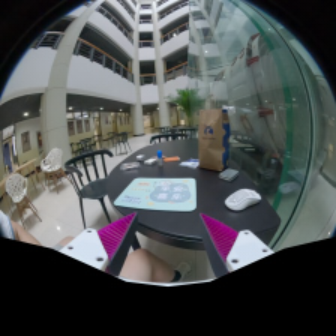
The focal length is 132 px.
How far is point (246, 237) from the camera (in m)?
0.087
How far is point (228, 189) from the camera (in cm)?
42.9
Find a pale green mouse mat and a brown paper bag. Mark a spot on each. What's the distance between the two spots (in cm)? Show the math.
Pale green mouse mat: pixel (156, 194), depth ≈ 44.5 cm
Brown paper bag: pixel (212, 139), depth ≈ 56.0 cm
Gap in the image plane ≈ 32.0 cm
Depth gap = 56.0 − 44.5 = 11.5 cm
Total distance = √(gap in the image plane² + depth gap²) = √(32.0² + 11.5²) = 34.0 cm
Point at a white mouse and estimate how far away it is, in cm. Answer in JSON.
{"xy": [242, 198], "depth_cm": 32.8}
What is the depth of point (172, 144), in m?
1.352
